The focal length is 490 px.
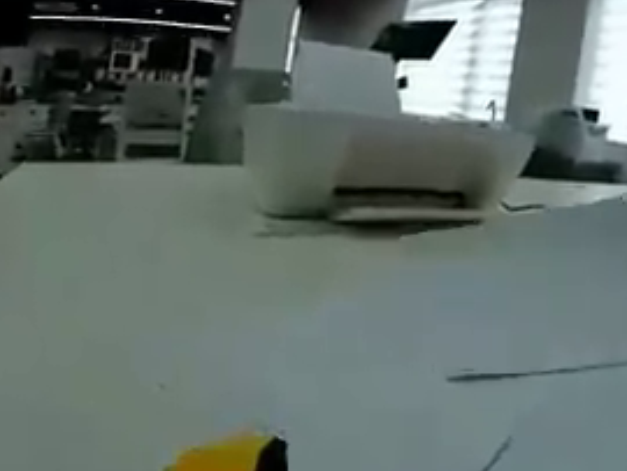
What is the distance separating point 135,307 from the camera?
0.358 m

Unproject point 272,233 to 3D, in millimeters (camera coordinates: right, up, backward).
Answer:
(-50, 3, -595)

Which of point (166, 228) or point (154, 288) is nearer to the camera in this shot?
point (154, 288)

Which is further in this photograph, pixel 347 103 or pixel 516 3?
pixel 516 3

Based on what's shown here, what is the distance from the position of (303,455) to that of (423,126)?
518mm

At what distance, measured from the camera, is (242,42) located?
555.1cm

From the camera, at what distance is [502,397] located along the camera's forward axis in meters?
0.257

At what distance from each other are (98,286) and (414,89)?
14.530ft

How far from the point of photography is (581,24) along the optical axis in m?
2.621

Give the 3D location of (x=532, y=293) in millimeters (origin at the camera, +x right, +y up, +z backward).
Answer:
(209, -58, -435)

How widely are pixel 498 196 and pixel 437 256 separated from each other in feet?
0.975

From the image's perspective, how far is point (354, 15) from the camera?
5.682 metres

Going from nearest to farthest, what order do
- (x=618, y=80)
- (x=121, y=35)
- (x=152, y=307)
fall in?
(x=152, y=307), (x=618, y=80), (x=121, y=35)

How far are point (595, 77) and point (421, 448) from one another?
3114 millimetres

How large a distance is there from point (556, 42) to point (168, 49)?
4966 mm

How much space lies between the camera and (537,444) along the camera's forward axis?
0.692 ft

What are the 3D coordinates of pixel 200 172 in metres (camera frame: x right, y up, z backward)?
(-0.244, 0.125, -1.012)

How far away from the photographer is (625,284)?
18.11 inches

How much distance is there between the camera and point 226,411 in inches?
9.60

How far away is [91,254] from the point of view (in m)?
0.466

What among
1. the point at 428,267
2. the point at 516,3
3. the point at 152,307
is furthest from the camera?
the point at 516,3

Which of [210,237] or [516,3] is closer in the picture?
[210,237]

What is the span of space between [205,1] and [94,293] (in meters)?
6.833
